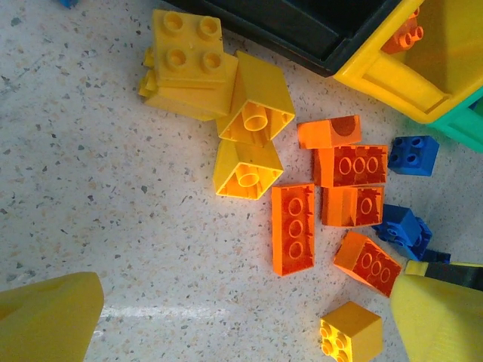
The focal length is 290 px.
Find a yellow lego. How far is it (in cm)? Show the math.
Position in the image: (262, 107)
Opposite edges: (248, 143), (271, 64)
Apparent span = sqrt((271 - 248)**2 + (143 - 64)**2) = 82 px
Physical span ~ 4.7 cm
Distance from the camera = focal length * physical span / apparent span = 290 * 4.7 / 82 = 16.6 cm
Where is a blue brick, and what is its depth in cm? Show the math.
Position in the image: (413, 154)
Opposite edges: (411, 174), (415, 136)
Apparent span = sqrt((415 - 411)**2 + (174 - 136)**2) = 38 px
Physical span ~ 3.4 cm
Distance from the camera = focal length * physical span / apparent span = 290 * 3.4 / 38 = 25.9 cm
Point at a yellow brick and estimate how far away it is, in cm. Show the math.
Position in the image: (189, 44)
Opposite edges: (189, 14), (189, 87)
Apparent span = 87 - 14 = 73 px
Physical span ~ 3.2 cm
Distance from the camera = focal length * physical span / apparent span = 290 * 3.2 / 73 = 12.7 cm
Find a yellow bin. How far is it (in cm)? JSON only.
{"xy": [423, 81], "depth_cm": 21.5}
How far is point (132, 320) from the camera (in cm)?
16.9
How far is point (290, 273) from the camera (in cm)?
20.9
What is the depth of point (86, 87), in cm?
14.8
